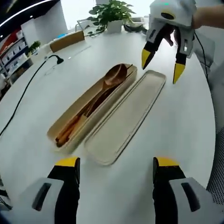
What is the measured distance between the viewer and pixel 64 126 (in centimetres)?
15.8

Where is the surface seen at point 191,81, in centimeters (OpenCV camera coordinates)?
(22.3, -9.1, 20.3)

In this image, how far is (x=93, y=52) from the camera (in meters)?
0.380

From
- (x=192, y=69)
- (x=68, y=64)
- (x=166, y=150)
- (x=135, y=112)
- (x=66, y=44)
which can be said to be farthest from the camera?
(x=66, y=44)

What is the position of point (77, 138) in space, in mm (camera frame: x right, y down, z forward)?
(-57, 43, 148)

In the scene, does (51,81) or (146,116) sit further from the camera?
(51,81)

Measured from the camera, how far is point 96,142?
0.148 m

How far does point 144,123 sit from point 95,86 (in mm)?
118

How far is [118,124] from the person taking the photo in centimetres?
16.2

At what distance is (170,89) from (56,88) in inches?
12.08

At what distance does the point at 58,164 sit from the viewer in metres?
0.076

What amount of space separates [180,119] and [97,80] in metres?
0.211

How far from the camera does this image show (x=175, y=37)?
12.7cm

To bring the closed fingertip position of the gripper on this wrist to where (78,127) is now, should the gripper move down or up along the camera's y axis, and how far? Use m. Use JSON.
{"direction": "up", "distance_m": 0.027}

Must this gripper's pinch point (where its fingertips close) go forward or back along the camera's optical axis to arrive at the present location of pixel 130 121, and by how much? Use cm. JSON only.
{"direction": "forward", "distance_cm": 3.7}

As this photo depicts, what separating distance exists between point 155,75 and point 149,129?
0.154 m

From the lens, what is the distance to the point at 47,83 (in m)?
0.291

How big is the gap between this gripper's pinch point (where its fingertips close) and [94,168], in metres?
0.046

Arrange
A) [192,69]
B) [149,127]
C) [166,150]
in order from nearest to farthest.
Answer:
1. [166,150]
2. [149,127]
3. [192,69]

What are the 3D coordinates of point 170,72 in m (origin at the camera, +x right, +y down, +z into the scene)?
(0.167, -0.117, 0.232)

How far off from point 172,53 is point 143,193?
491mm

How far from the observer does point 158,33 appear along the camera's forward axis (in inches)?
5.50

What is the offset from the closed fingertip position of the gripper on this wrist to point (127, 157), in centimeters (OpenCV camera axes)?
(1.3, 1.4, 0.5)

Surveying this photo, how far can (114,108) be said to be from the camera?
0.594 feet

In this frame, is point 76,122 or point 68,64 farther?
point 68,64

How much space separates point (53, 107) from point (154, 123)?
0.222 metres

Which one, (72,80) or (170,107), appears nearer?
(170,107)
